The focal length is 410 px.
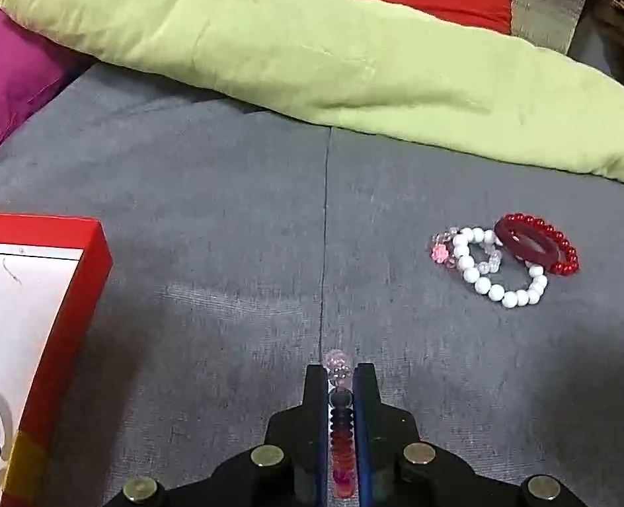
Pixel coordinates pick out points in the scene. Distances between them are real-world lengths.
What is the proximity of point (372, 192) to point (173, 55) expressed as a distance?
0.22 m

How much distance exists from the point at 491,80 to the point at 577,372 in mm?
319

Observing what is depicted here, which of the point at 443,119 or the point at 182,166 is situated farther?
the point at 443,119

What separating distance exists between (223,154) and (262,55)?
9.7cm

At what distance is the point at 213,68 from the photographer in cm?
32.7

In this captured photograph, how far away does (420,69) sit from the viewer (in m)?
0.35

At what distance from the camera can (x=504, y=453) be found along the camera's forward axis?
0.502ft

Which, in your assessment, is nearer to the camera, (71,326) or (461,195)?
(71,326)

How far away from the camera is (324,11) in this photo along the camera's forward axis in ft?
1.13

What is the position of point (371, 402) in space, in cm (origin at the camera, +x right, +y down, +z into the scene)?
(1.5, 3.8, 9.8)

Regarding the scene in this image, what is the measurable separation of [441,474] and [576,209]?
13.65 inches

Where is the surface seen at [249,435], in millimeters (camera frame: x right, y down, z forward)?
(-27, 75, 155)

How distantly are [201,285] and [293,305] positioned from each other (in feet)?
0.17

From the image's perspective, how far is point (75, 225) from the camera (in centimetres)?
18.9

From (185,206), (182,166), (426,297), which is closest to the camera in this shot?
(426,297)

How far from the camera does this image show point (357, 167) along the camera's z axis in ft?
1.04

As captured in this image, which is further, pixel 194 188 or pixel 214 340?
pixel 194 188

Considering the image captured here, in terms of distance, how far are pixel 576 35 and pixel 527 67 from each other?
2.206 ft

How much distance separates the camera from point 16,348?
6.31 inches

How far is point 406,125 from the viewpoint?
0.37m

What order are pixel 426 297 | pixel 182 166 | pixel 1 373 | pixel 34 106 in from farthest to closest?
pixel 34 106
pixel 182 166
pixel 426 297
pixel 1 373

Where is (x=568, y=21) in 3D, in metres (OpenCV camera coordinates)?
(0.610, -0.577, 0.722)

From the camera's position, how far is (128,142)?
0.31 metres
